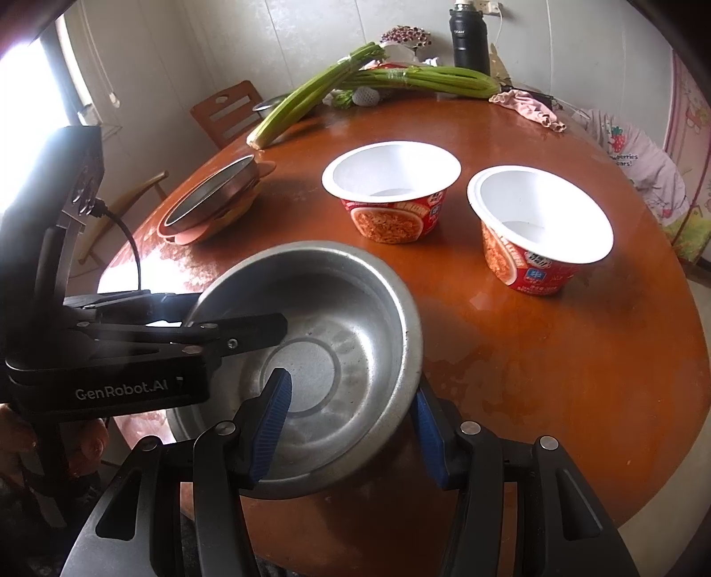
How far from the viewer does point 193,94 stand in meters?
0.931

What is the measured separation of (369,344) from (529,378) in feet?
0.330

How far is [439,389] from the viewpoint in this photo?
0.144m

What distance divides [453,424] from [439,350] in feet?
0.268

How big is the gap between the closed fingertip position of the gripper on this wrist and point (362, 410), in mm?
25

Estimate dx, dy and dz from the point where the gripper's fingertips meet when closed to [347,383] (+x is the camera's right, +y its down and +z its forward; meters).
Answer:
(-0.003, 0.009, 0.025)

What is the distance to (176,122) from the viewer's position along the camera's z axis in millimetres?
909

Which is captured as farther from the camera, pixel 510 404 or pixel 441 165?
pixel 441 165

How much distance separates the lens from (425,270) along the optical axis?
197mm

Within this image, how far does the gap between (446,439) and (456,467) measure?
0.010 metres

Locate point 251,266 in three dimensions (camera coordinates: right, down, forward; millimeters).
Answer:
(-63, -24, 166)

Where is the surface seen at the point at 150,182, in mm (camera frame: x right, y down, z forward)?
(-783, -478, 786)

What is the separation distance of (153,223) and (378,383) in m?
0.480

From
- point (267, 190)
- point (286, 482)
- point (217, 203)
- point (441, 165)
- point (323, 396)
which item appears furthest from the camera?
point (267, 190)

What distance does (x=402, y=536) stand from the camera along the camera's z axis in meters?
0.100

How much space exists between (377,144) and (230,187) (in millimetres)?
153

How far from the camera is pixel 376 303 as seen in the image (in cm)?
15.2

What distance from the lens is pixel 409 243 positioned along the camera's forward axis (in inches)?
8.51

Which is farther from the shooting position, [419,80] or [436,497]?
[419,80]

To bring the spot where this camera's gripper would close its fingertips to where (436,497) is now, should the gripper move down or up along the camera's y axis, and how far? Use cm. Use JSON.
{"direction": "down", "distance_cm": 6.2}

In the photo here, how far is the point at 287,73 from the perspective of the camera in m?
0.942

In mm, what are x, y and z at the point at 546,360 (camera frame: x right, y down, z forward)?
(122, 35, 137)

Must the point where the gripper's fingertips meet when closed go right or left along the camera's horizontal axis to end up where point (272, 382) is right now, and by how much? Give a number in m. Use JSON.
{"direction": "left", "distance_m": 0.033}

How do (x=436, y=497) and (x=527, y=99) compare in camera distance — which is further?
(x=527, y=99)

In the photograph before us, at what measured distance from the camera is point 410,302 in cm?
12.4

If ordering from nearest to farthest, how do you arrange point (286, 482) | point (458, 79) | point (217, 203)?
point (286, 482)
point (217, 203)
point (458, 79)

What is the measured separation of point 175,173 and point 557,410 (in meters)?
1.486
